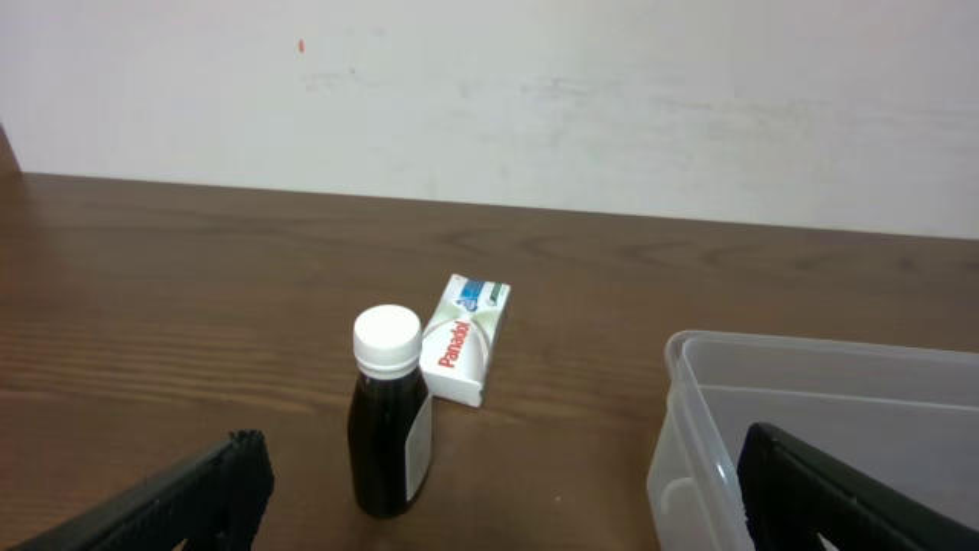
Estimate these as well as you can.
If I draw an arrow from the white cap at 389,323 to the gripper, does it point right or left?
Right.

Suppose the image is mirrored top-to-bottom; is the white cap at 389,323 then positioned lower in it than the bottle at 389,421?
Yes.

